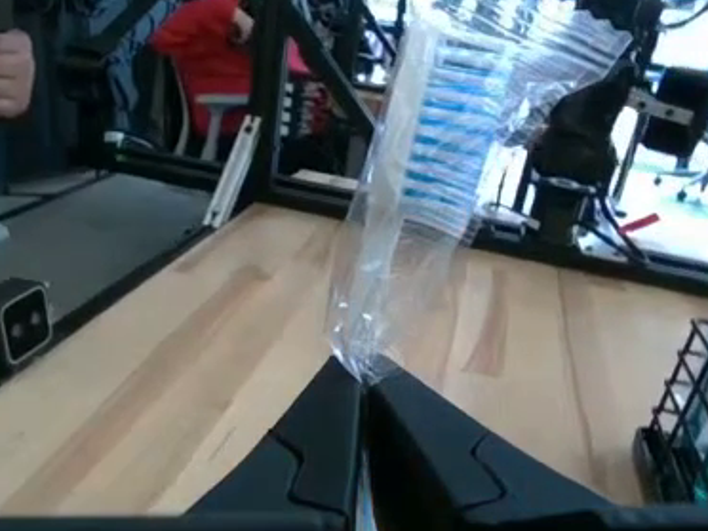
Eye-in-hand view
Prompt: How much depth separates the point at [128, 499] from the point at [42, 343] in cm? Tell me briefly.
Response: 9.4 cm.

Prompt: How much depth separates the point at [320, 493] from the point at [442, 225] in cm? Tell me briefly.
Response: 4.0 cm.

Prompt: How much depth separates the point at [107, 286] from the point at [12, 183] in cm? Tell me briefly.
Response: 214.3 cm.

Prompt: distance between the point at [107, 286] and the point at [42, 343] in cm? Tell me briefly.
Response: 11.2 cm

Prompt: How distant is the point at [12, 183] from the point at [320, 493] in cm? Answer in a sentence.
Response: The distance is about 303.7 cm.

Prompt: Estimate how far the point at [442, 225] lies from the point at [128, 499] in the physical scene. In cm, please. Tell me briefly.
Response: approx 28.4 cm

Prompt: quick q: the point at [453, 332] under 100 cm from the cam?
Response: yes

